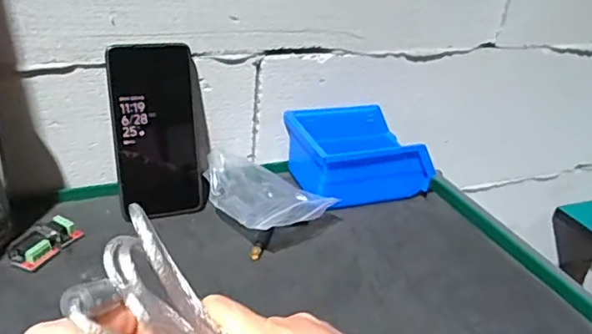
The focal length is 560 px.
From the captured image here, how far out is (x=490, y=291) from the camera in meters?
0.484

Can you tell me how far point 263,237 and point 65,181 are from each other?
205 mm

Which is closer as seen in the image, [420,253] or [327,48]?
[420,253]

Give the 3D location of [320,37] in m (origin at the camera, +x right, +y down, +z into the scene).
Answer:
(0.026, -0.135, 0.590)

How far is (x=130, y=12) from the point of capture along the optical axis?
0.502 meters

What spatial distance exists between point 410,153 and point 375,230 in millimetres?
91

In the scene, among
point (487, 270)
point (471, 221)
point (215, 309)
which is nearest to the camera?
point (215, 309)

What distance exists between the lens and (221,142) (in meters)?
0.602

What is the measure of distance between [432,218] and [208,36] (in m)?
0.292

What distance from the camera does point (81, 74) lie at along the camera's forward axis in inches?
20.10

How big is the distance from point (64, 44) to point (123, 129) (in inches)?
3.50

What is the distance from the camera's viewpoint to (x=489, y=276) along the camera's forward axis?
1.648 ft

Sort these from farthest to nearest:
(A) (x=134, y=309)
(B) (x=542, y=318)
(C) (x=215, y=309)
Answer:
(B) (x=542, y=318), (C) (x=215, y=309), (A) (x=134, y=309)

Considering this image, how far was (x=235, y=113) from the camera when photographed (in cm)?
59.6

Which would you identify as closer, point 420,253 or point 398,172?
point 420,253

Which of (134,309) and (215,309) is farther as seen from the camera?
(215,309)

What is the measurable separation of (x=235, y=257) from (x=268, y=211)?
0.177ft

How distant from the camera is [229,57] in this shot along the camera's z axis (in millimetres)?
560

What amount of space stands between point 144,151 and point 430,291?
0.467 m

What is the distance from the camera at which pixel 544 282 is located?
0.505 m

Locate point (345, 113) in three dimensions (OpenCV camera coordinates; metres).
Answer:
(0.056, -0.061, 0.636)

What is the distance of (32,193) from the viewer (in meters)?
0.529

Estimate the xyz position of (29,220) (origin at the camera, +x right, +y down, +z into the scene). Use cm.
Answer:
(-25.0, 5.0, 52.6)
